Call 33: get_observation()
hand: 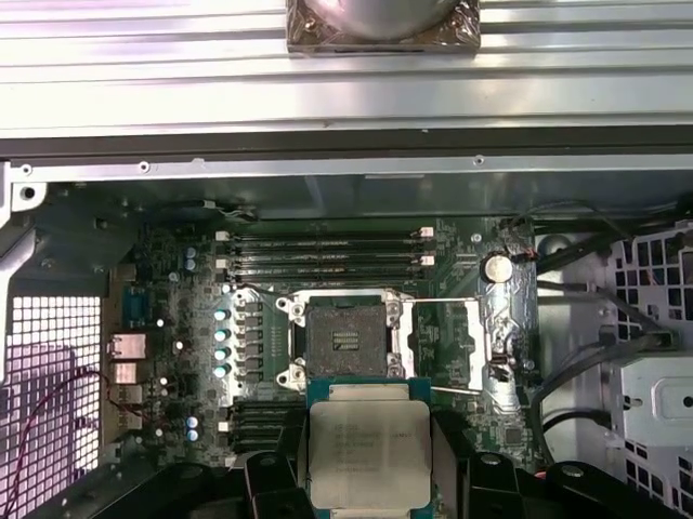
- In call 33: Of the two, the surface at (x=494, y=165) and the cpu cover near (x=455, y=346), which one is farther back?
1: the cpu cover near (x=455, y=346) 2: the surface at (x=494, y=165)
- 1: the cpu cover near (x=455, y=346)
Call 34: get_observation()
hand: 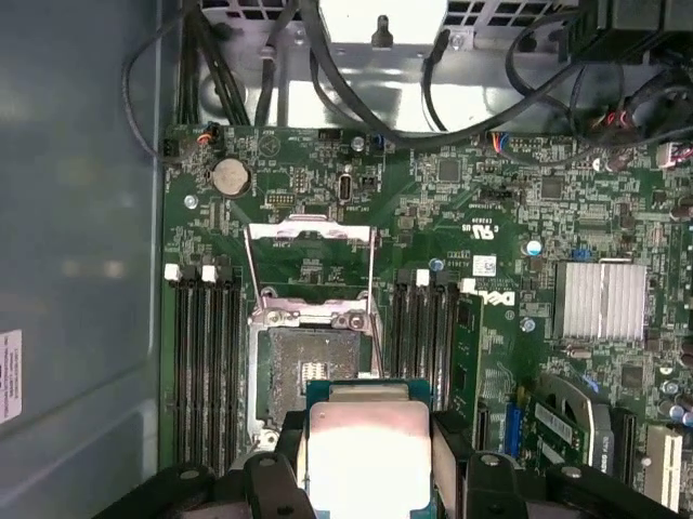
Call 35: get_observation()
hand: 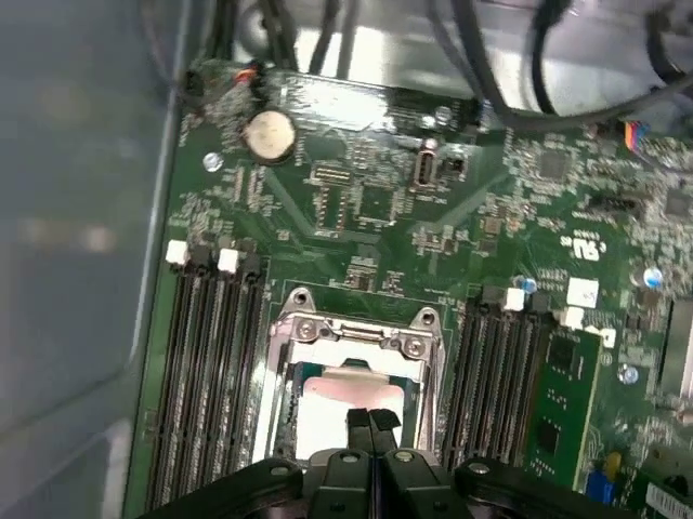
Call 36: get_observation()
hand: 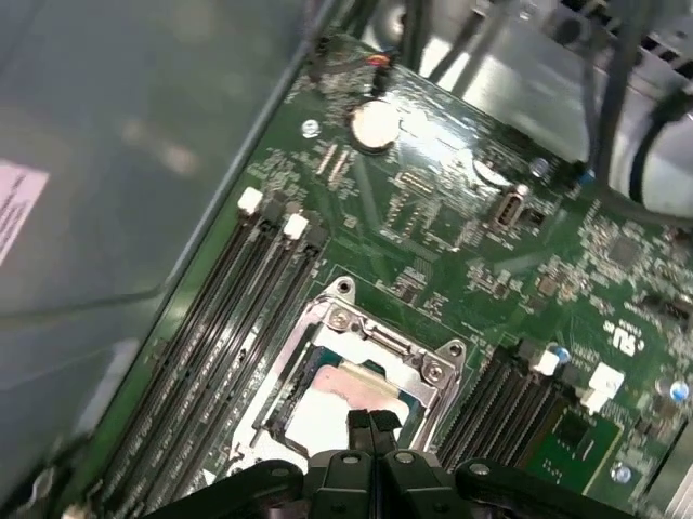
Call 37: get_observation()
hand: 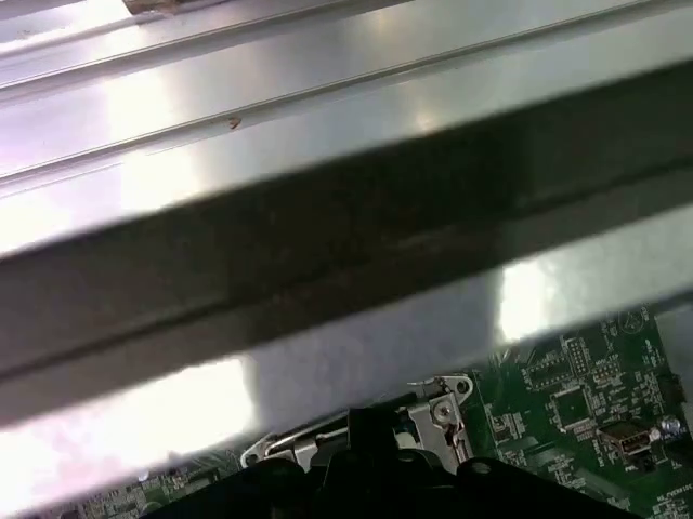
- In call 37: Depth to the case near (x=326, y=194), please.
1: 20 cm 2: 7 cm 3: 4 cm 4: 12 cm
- 1: 20 cm
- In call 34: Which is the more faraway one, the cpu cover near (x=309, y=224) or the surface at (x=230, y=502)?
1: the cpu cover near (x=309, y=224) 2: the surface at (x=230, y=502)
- 1: the cpu cover near (x=309, y=224)
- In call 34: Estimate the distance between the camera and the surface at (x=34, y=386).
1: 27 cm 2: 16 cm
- 2: 16 cm
